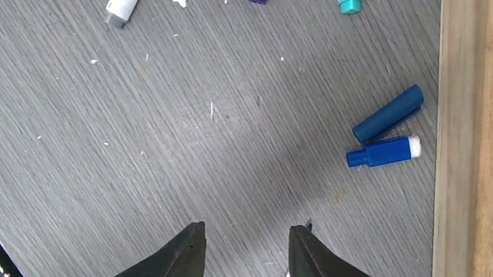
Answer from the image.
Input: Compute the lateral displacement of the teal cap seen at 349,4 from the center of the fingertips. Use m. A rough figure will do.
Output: right: 0.05 m
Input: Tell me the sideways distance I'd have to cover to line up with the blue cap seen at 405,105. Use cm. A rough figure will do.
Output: right: 9 cm
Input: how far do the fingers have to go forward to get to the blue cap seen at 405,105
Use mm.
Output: roughly 85 mm
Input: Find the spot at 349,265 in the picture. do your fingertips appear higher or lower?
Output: higher
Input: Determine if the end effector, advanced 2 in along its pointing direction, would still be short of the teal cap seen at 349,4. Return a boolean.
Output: true
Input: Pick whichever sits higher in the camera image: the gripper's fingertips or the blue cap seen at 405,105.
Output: the blue cap seen at 405,105
